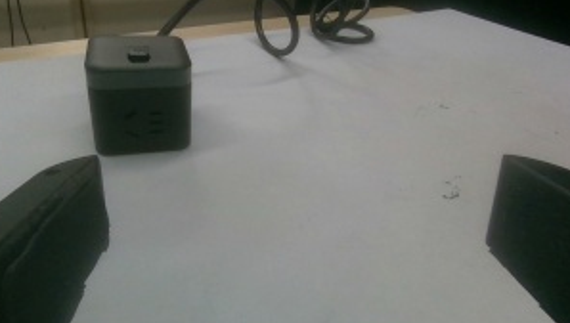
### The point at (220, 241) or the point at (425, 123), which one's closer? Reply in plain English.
Looking at the point at (425, 123) and the point at (220, 241), what sits nearer the lens is the point at (220, 241).

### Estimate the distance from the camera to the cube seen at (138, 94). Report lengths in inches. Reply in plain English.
The cube seen at (138, 94) has a depth from the camera of 9.1 inches.

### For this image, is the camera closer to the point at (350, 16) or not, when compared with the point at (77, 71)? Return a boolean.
False

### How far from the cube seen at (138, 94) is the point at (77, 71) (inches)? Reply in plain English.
The direct distance between the point at (77, 71) and the cube seen at (138, 94) works out to 5.9 inches.

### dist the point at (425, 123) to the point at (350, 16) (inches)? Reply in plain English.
The vector from the point at (425, 123) to the point at (350, 16) has a length of 13.2 inches.

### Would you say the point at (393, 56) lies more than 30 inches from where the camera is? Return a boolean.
False

